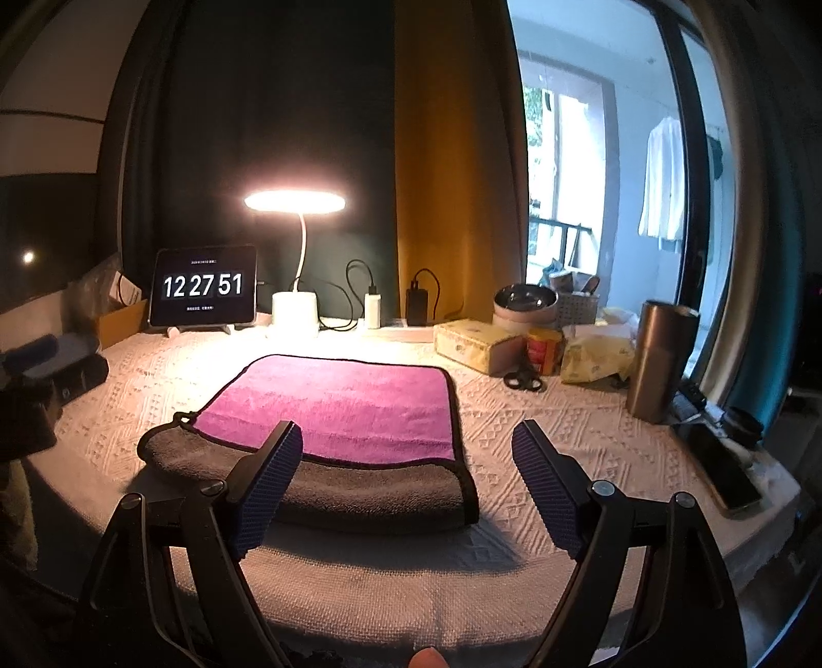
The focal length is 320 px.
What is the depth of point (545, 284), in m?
0.604
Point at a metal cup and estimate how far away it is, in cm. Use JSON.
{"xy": [666, 337], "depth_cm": 29.0}
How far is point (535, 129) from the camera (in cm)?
198.0
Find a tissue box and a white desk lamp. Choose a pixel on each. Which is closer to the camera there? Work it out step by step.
Tissue box: pixel (492, 351), depth: about 45.7 cm
White desk lamp: pixel (292, 309), depth: about 59.4 cm
Compare the depths: 45.7 < 59.4
Answer: tissue box
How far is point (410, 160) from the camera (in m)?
0.564
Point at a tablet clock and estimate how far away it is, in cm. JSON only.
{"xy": [206, 286], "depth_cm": 57.3}
